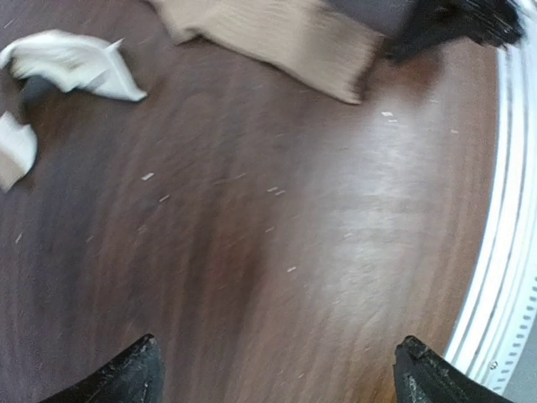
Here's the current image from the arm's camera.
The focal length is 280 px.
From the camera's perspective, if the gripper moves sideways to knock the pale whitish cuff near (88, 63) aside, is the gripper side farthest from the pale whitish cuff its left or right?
Right
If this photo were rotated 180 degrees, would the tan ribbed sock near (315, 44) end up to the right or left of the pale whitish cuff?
Left
